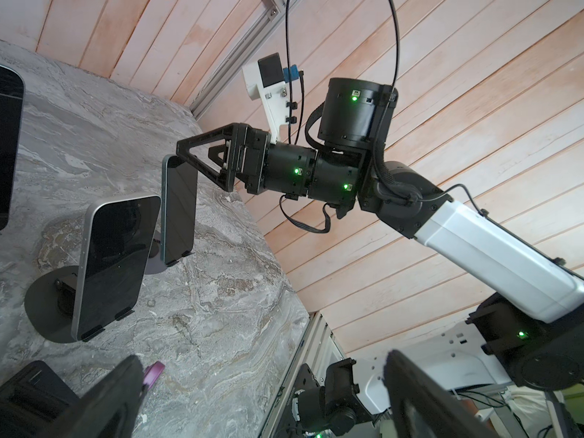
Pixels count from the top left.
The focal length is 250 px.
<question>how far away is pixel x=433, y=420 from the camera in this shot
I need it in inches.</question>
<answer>I'd estimate 2.8 in.</answer>
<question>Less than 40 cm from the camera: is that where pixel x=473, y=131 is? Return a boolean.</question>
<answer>false</answer>
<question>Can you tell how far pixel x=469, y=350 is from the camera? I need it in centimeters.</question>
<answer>Approximately 35.8 cm.</answer>
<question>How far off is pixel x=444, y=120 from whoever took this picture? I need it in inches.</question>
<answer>The camera is 23.9 in from pixel x=444, y=120.</answer>
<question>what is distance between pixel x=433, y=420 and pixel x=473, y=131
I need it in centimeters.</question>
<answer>Around 67.6 cm, point to point.</answer>
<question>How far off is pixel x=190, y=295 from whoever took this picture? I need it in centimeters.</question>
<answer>Looks like 39.3 cm.</answer>
